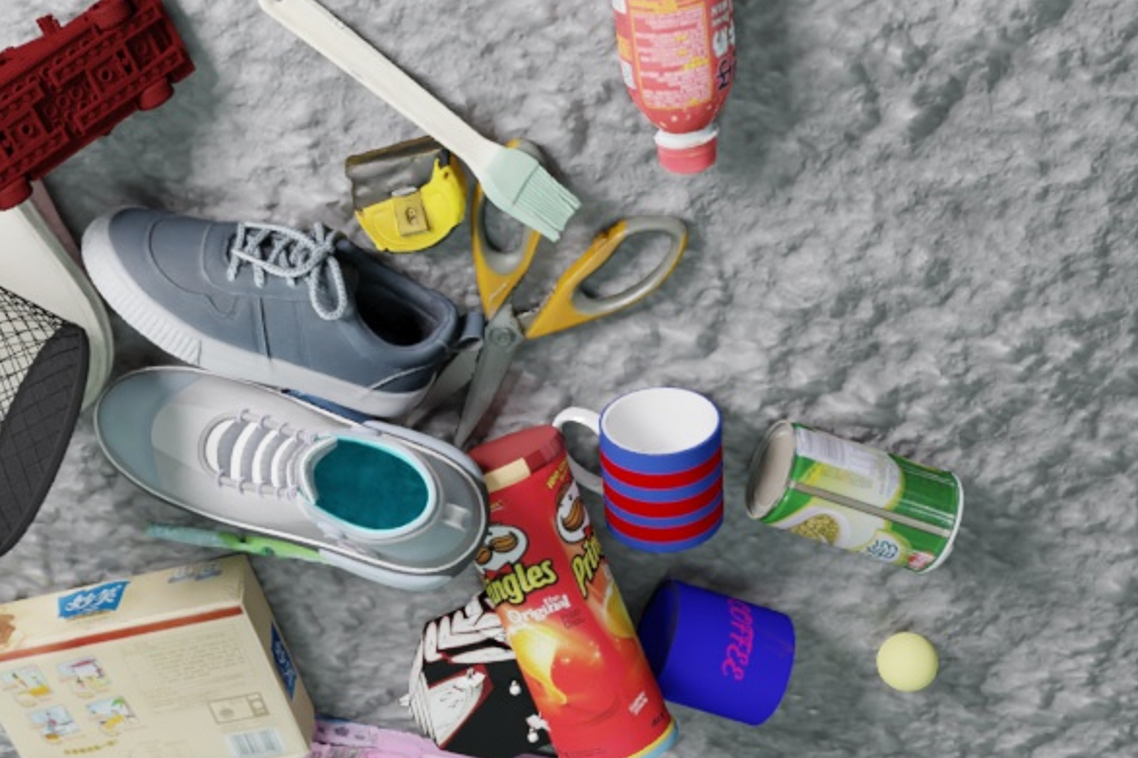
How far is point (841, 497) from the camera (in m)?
1.089
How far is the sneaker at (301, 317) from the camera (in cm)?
103.9
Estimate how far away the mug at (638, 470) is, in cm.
112.1
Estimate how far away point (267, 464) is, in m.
0.976
